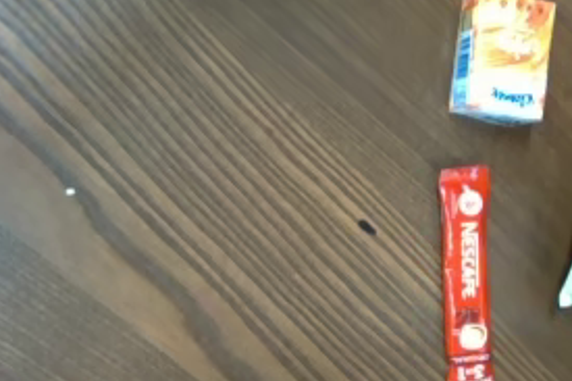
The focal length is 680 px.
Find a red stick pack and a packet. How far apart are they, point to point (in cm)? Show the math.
Red stick pack: pixel (462, 182), depth: about 41.3 cm
Packet: pixel (504, 36), depth: about 39.7 cm
Gap across the image: about 8.8 cm
Depth gap = 41.3 - 39.7 = 1.6 cm
Distance = sqrt(gap across the image^2 + depth gap^2) = sqrt(8.8^2 + 1.6^2) = 8.9 cm
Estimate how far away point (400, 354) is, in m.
0.417
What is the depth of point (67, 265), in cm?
35.9
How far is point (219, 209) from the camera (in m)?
0.381
